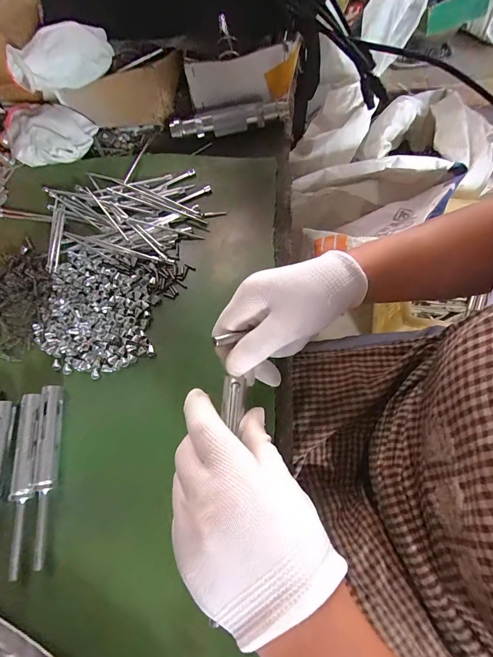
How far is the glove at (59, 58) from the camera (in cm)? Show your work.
Edges: (10, 75), (111, 45)
Physical size ~ 10.7 cm
Apparent size = sqrt((111 - 10)**2 + (75 - 45)**2) = 105 px
Focal length ~ 320 px
Distance = focal length * physical size / apparent size = 320 * 10.7 / 105 = 32.6 cm
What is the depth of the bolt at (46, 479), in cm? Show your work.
Edges: (53, 385), (38, 571)
Physical size ~ 15.9 cm
Apparent size = sqrt((53 - 38)**2 + (571 - 385)**2) = 187 px
Distance = focal length * physical size / apparent size = 320 * 15.9 / 187 = 27.2 cm
